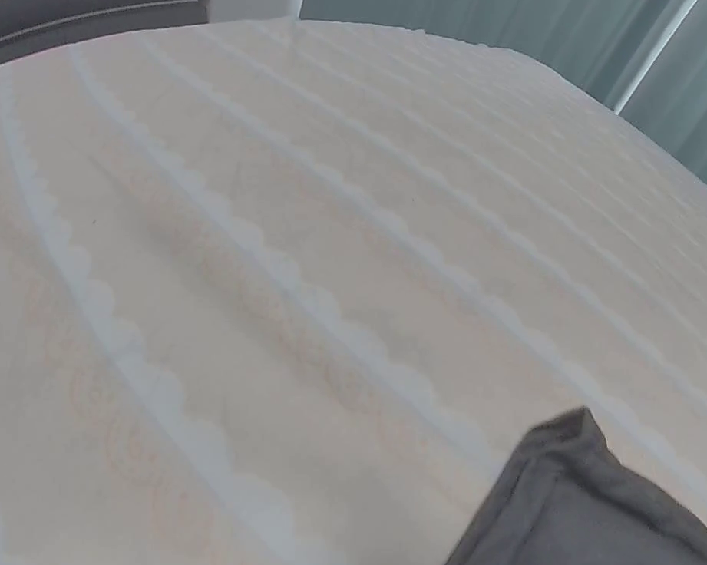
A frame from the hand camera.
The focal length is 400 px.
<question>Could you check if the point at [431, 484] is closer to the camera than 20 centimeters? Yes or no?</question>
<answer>Yes</answer>
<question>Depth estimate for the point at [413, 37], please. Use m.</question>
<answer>0.692</answer>
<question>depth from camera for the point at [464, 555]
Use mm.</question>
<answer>108</answer>
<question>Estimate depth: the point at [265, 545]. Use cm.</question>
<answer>10.9</answer>
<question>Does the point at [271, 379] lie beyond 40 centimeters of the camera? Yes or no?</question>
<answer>No</answer>
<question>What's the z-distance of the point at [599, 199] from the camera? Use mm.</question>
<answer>367</answer>
